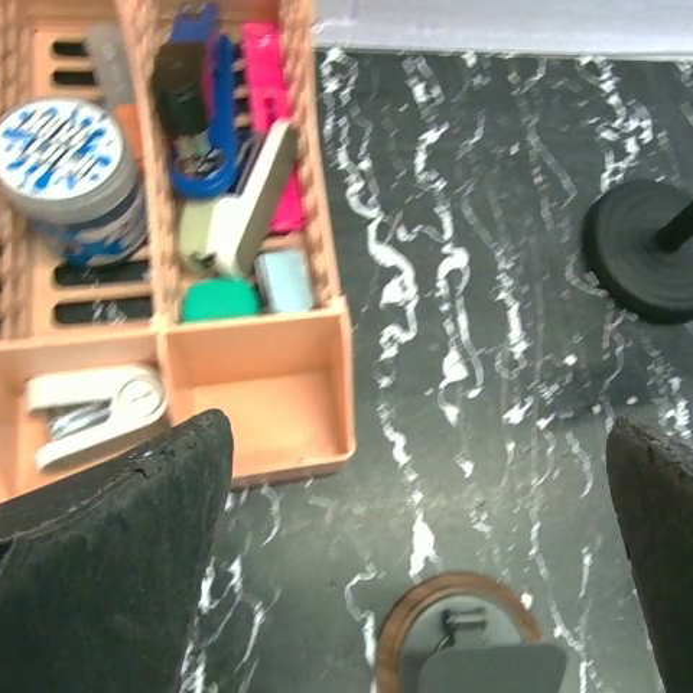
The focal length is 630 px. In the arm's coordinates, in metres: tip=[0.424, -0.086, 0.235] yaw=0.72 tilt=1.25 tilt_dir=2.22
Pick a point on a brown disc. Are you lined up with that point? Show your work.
Brown disc: at (458, 583)
Going straight down, the gripper lands at: (338, 522)
Error right in the image ≈ 0.067 m
Error up in the image ≈ -0.032 m
Image right, in the arm's axes = (cos(yaw), sin(yaw)) = (cos(0.72), sin(0.72)) = (0.752, 0.659)
Image up, in the arm's axes = (-sin(yaw), cos(yaw)) = (-0.659, 0.752)
Move = error right × image right + error up × image up = 0.067 × (0.752, 0.659) + (-0.032) × (-0.659, 0.752) = (0.071, 0.020) m
New position = tip + move = (0.424, -0.086) + (0.071, 0.020) = (0.495, -0.066) m
Distance to move = √(0.071² + 0.020²) = 0.074 m
Lined up (within 0.02 m)? 0.074 ≥ 0.02, so no
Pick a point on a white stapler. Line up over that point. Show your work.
White stapler: at (100, 403)
Going straight down, the gripper lands at: (338, 522)
Error right in the image ≈ -0.121 m
Error up in the image ≈ 0.047 m
Image right, in the arm's axes = (cos(yaw), sin(yaw)) = (cos(0.72), sin(0.72)) = (0.752, 0.659)
Image up, in the arm's axes = (-sin(yaw), cos(yaw)) = (-0.659, 0.752)
Move = error right × image right + error up × image up = -0.121 × (0.752, 0.659) + 0.047 × (-0.659, 0.752) = (-0.122, -0.044) m
New position = tip + move = (0.424, -0.086) + (-0.122, -0.044) = (0.302, -0.130) m
Distance to move = √((-0.122)² + (-0.044)²) = 0.130 m
Already lined up (within 0.02 m)? 0.130 ≥ 0.02, so no
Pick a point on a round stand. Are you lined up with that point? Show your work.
Round stand: at (666, 285)
Going straight down, the gripper lands at: (338, 522)
Error right in the image ≈ 0.215 m
Error up in the image ≈ 0.162 m
Image right, in the arm's axes = (cos(yaw), sin(yaw)) = (cos(0.72), sin(0.72)) = (0.752, 0.659)
Image up, in the arm's axes = (-sin(yaw), cos(yaw)) = (-0.659, 0.752)
Move = error right × image right + error up × image up = 0.215 × (0.752, 0.659) + 0.162 × (-0.659, 0.752) = (0.055, 0.264) m
New position = tip + move = (0.424, -0.086) + (0.055, 0.264) = (0.479, 0.178) m
Distance to move = √(0.055² + 0.264²) = 0.270 m
Lined up (within 0.02 m)? 0.270 ≥ 0.02, so no
